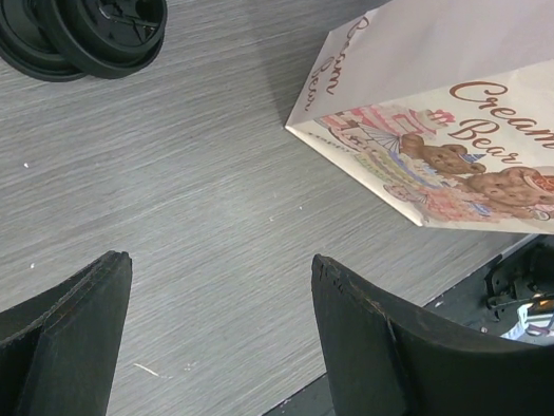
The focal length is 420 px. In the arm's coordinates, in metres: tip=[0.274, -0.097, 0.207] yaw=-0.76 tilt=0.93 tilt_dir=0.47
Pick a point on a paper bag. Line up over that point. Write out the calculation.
Paper bag: at (433, 97)
Where the gripper would land: (118, 228)
Gap right in the picture ≈ 0.160 m
Gap up in the picture ≈ 0.086 m
Picture right, in the arm's axes = (cos(yaw), sin(yaw)) = (cos(-0.76), sin(-0.76)) = (0.725, -0.689)
Picture up, in the arm's axes = (-sin(yaw), cos(yaw)) = (0.689, 0.725)
Move = gap right × picture right + gap up × picture up = 0.160 × (0.725, -0.689) + 0.086 × (0.689, 0.725) = (0.175, -0.048) m
New position = tip + move = (0.274, -0.097) + (0.175, -0.048) = (0.449, -0.145) m
Distance to move = √(0.175² + (-0.048)²) = 0.181 m
Lined up before moving (within 0.02 m)? 0.181 ≥ 0.02, so no
